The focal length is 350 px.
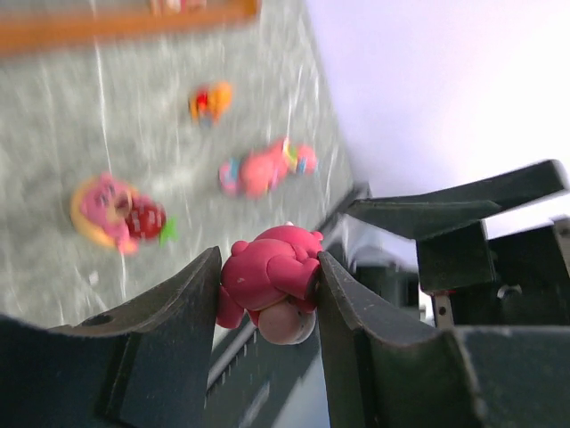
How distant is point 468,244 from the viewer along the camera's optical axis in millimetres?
230

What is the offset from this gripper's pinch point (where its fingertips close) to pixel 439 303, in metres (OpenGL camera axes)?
(0.113, -0.042, -0.090)

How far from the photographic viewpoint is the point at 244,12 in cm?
41.0

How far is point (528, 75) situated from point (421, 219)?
471 millimetres

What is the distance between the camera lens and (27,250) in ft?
0.775

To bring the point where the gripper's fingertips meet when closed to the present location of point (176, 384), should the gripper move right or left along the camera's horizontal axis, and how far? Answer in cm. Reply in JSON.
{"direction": "left", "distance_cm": 2.1}

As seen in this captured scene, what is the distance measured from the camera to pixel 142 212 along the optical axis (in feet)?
0.848

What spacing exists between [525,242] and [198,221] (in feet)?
0.924

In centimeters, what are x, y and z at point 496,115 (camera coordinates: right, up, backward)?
(35.1, 16.6, -56.9)

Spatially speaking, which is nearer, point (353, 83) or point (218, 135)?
point (218, 135)

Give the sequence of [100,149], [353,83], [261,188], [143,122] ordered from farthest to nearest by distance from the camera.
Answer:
[353,83], [261,188], [143,122], [100,149]

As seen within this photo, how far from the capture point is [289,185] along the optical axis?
509 mm

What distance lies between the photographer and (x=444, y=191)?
212 mm

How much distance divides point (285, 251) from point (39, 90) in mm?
233

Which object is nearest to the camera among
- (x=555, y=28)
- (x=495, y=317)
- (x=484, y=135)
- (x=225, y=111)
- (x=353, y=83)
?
(x=495, y=317)

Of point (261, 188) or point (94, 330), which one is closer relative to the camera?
point (94, 330)

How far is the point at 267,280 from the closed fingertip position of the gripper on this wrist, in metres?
0.018

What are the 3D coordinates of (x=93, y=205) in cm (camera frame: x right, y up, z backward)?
(-13.6, 0.8, -24.6)

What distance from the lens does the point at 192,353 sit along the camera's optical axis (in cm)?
10.0

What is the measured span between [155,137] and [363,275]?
317mm

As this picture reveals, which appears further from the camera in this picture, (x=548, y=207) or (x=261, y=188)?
(x=548, y=207)

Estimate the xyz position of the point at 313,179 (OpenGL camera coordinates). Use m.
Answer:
(0.049, 0.060, -0.570)

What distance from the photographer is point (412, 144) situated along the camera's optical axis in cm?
65.8

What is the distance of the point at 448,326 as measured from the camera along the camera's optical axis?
228 mm

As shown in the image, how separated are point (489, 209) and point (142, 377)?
20.6cm

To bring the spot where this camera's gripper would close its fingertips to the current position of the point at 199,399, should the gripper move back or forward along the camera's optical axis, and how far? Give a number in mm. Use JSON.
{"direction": "back", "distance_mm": 39}
